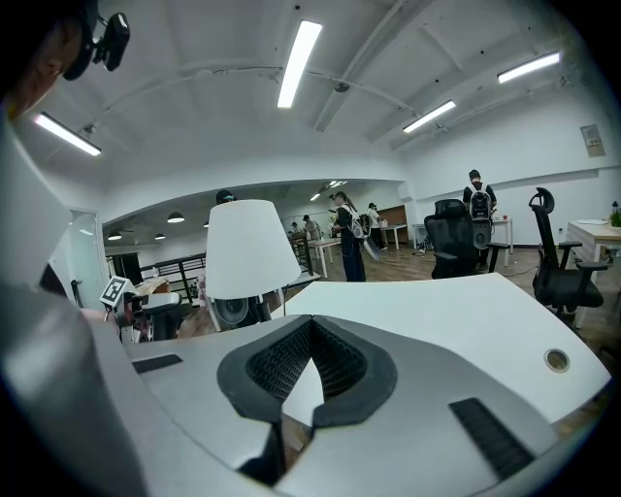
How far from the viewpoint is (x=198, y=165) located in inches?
90.34

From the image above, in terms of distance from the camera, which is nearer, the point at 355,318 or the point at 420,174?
the point at 355,318

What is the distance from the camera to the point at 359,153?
10.826ft

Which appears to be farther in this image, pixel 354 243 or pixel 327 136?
pixel 327 136

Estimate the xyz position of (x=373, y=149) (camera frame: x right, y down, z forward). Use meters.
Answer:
(1.639, -2.567, 3.411)

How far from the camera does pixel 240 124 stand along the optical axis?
2415mm

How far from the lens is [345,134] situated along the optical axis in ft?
10.391

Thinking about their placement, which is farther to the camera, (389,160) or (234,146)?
(389,160)

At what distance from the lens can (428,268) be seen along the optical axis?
2337mm

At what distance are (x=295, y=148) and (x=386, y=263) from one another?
3323 mm

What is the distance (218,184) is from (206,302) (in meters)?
2.138

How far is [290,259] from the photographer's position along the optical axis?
0.985 ft

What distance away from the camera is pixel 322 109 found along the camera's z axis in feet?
8.041

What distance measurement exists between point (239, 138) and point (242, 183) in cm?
104.3

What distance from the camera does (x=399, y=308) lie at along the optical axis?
0.420 meters

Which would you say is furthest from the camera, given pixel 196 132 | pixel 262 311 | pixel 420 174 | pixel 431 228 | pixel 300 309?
pixel 420 174

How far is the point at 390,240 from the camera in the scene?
5055 mm

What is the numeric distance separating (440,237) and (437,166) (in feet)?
10.824

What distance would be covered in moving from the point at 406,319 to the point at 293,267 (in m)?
0.356

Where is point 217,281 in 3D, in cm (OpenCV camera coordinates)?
(-17.2, 6.6, 23.8)

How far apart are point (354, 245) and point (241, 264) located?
215.9cm

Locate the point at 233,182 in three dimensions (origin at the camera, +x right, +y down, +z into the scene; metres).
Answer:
(-1.522, -1.199, 2.525)

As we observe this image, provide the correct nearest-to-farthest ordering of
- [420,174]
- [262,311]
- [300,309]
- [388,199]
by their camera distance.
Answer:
[262,311] < [300,309] < [420,174] < [388,199]
